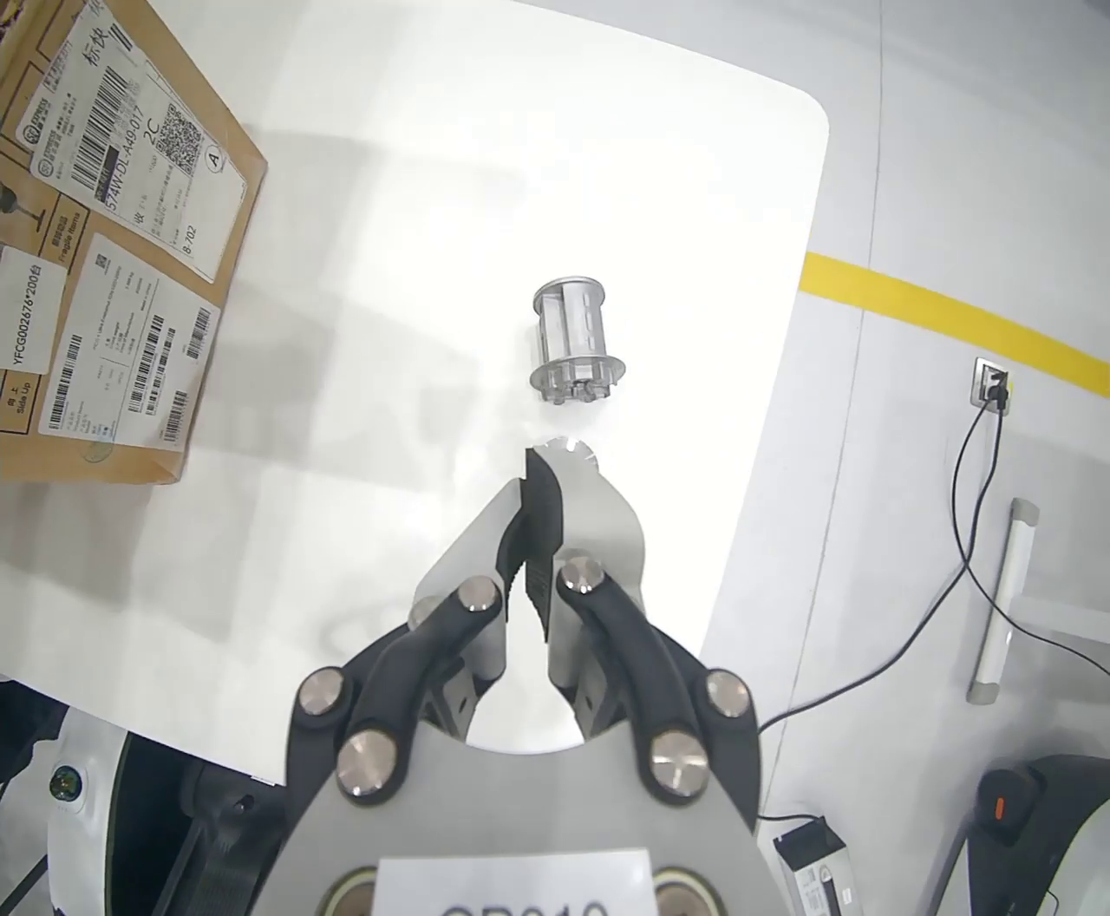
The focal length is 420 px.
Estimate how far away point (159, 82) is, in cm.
18.0
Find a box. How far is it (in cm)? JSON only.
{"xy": [125, 211], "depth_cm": 18.8}
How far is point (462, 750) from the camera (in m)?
0.061
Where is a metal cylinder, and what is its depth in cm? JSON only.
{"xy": [576, 367], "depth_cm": 23.7}
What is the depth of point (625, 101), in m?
0.293
